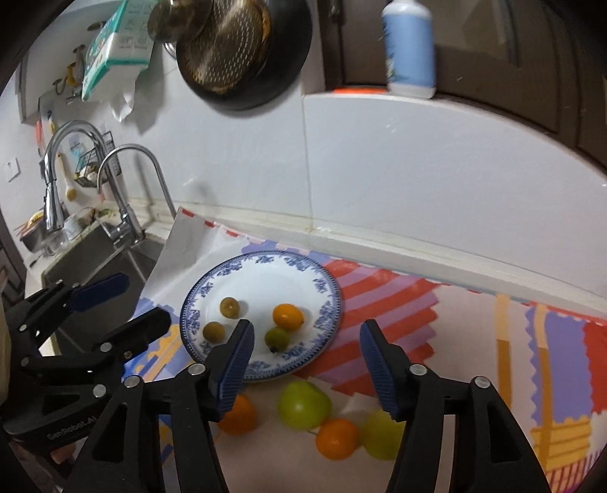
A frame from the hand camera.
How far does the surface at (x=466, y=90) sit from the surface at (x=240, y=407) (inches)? Just about 17.7 in.
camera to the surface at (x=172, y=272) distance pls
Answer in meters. Roughly 0.374 m from the viewpoint.
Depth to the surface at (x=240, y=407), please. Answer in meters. The camera is 0.177 m from the surface at (x=240, y=407).
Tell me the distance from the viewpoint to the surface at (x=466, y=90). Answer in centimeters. About 19.1 cm from the camera.
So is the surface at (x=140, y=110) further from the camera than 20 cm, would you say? yes
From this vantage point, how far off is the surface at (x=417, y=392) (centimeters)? 6.4 cm.
